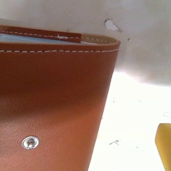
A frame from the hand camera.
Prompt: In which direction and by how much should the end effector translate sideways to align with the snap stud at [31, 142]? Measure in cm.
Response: left: 1.9 centimeters

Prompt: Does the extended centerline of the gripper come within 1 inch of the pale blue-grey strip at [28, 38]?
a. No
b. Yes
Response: a

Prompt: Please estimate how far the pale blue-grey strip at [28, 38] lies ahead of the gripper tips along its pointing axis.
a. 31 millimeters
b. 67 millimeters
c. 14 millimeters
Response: a

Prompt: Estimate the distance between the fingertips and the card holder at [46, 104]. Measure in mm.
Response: 23 millimeters

